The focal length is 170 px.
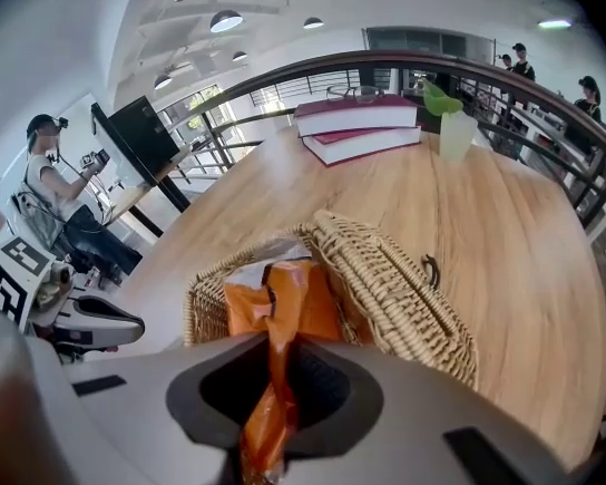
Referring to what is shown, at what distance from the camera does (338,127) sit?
334 millimetres

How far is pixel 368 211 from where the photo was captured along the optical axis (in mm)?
256

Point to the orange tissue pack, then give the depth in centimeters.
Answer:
(283, 303), 10.2 centimeters

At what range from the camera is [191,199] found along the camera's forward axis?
2147mm

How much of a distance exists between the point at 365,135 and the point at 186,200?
1.45 meters

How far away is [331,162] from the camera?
1.152 feet

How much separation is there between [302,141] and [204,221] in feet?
1.17

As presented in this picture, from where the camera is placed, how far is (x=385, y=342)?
8.0 cm

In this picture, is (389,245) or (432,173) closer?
(389,245)

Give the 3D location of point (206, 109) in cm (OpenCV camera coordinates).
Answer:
(-69.7, -102.5, 97.6)

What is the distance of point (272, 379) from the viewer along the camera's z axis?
8.7cm

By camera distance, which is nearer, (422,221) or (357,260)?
(357,260)

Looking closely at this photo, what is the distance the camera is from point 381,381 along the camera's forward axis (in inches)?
2.09

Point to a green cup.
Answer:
(452, 125)

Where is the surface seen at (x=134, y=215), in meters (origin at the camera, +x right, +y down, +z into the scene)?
(-1.415, -0.252, 1.020)

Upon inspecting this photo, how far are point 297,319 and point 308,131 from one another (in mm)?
389

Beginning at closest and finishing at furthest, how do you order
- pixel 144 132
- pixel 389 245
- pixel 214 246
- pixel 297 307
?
pixel 297 307 < pixel 389 245 < pixel 214 246 < pixel 144 132

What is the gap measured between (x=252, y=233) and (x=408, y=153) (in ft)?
1.27

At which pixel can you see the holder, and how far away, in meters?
[402, 292], 0.099 meters

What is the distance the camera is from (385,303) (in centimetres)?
8.9
